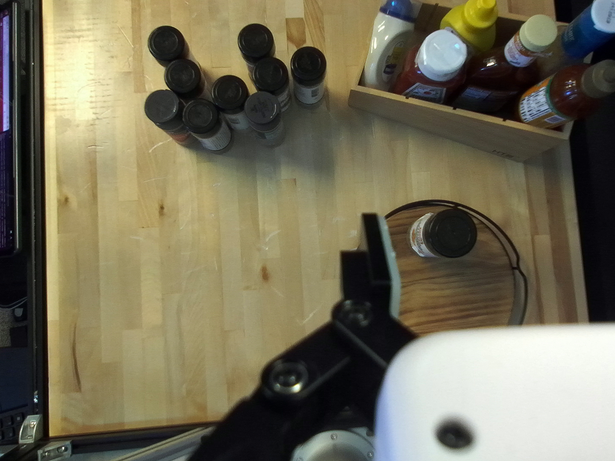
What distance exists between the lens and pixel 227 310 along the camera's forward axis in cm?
64.0

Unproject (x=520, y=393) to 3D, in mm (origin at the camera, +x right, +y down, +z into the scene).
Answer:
(33, 25, 68)

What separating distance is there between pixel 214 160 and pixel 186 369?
11.67 inches

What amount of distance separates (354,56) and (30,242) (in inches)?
20.82

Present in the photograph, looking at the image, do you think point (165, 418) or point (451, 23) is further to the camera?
point (165, 418)

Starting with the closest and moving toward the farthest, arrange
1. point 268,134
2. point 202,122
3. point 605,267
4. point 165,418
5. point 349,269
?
point 349,269 < point 202,122 < point 268,134 < point 165,418 < point 605,267

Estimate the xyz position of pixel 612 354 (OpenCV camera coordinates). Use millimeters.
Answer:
(51, 21, 73)

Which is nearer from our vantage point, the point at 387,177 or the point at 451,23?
the point at 451,23

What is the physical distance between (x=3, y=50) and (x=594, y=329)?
79.9 centimetres

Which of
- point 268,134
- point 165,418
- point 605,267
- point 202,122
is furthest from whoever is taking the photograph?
point 605,267

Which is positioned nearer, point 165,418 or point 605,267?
point 165,418

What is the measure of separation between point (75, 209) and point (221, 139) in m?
0.239

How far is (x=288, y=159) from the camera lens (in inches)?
25.66

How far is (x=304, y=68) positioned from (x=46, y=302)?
47.4 cm

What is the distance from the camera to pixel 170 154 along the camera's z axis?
0.656 meters

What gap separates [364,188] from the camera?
0.647 m

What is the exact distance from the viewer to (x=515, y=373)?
7.1cm

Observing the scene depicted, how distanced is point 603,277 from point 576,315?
0.801 feet

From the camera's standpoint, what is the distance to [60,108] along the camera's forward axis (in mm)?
663

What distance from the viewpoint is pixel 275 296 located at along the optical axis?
0.640 metres

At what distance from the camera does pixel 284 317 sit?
63.7 centimetres

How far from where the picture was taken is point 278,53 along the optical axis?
66.2cm

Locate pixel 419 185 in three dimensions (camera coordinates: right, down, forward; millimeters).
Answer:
(163, -65, 646)
